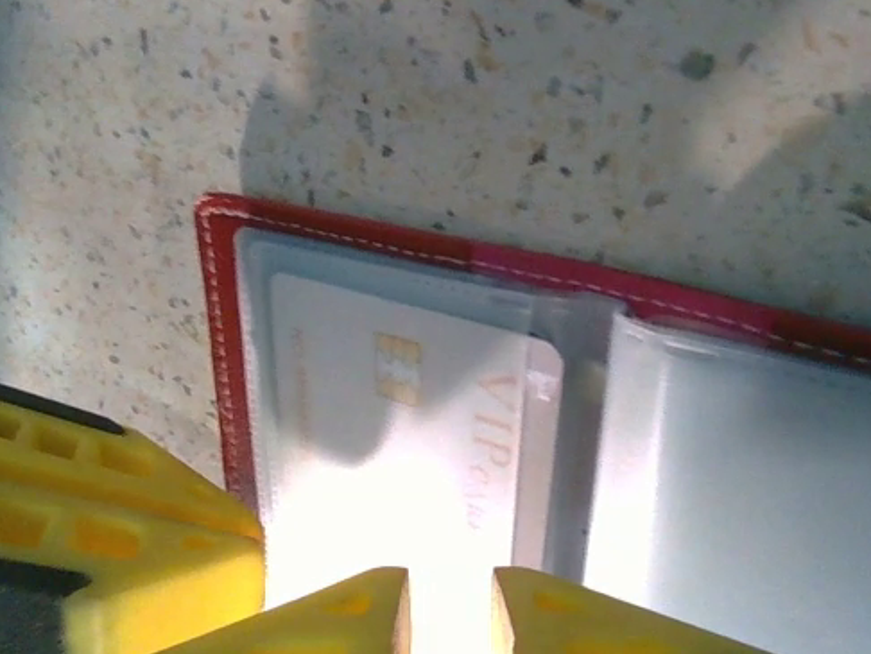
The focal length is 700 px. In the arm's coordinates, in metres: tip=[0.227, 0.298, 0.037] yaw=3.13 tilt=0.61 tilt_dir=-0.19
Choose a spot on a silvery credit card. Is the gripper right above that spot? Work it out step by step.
Silvery credit card: pixel (404, 425)
Going straight down, the gripper lands at: (523, 527)
Error right in the picture ≈ -0.022 m
Error up in the picture ≈ 0.012 m
Picture right, in the arm's axes = (cos(yaw), sin(yaw)) = (cos(3.13), sin(3.13)) = (-1.000, 0.012)
Picture up, in the arm's axes = (-sin(yaw), cos(yaw)) = (-0.012, -1.000)
Move = error right · picture right + error up · picture up = -0.022 · (-1.000, 0.012) + 0.012 · (-0.012, -1.000) = (0.022, -0.012) m
New position = tip + move = (0.227, 0.298) + (0.022, -0.012) = (0.249, 0.286) m
Length of the move = √(0.022² + (-0.012)²) = 0.025 m
Lined up (within 0.02 m)? 0.025 ≥ 0.02, so no
